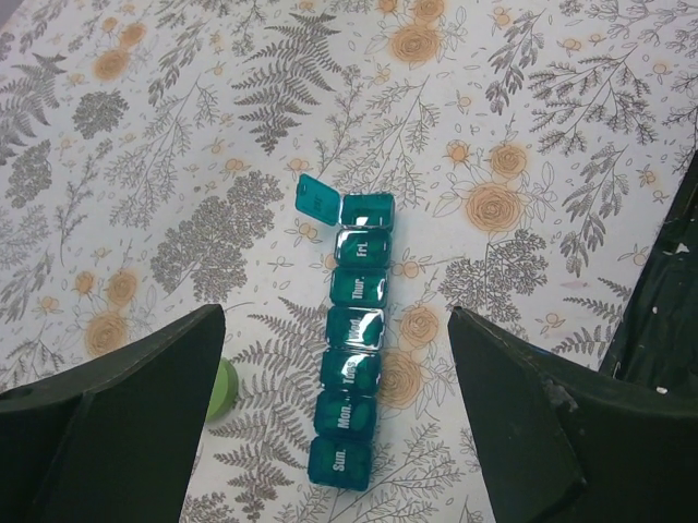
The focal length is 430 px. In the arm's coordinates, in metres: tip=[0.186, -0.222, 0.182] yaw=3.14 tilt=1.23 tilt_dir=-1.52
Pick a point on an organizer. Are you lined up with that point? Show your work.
Organizer: pixel (350, 371)
Spot straight below the gripper: (373, 364)
Gap right in the picture ≈ -0.015 m
Gap up in the picture ≈ -0.004 m
Picture right, in the arm's axes = (cos(yaw), sin(yaw)) = (cos(3.14), sin(3.14)) = (-1.000, 0.002)
Picture up, in the arm's axes = (-sin(yaw), cos(yaw)) = (-0.002, -1.000)
Move = gap right × picture right + gap up × picture up = -0.015 × (-1.000, 0.002) + (-0.004) × (-0.002, -1.000) = (0.015, 0.004) m
Goal = tip + move = (0.186, -0.222) + (0.015, 0.004) = (0.201, -0.218) m
Length of the move = √(0.015² + 0.004²) = 0.016 m
Lined up (within 0.02 m)? 0.016 < 0.02, so yes
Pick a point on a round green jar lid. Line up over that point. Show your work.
Round green jar lid: pixel (224, 394)
Spot straight below the gripper: (373, 364)
Gap right in the picture ≈ -0.107 m
Gap up in the picture ≈ -0.018 m
Picture right, in the arm's axes = (cos(yaw), sin(yaw)) = (cos(3.14), sin(3.14)) = (-1.000, 0.002)
Picture up, in the arm's axes = (-sin(yaw), cos(yaw)) = (-0.002, -1.000)
Move = gap right × picture right + gap up × picture up = -0.107 × (-1.000, 0.002) + (-0.018) × (-0.002, -1.000) = (0.107, 0.018) m
Goal = tip + move = (0.186, -0.222) + (0.107, 0.018) = (0.293, -0.204) m
Length of the move = √(0.107² + 0.018²) = 0.109 m
Lined up before moving (within 0.02 m)? 0.109 ≥ 0.02, so no
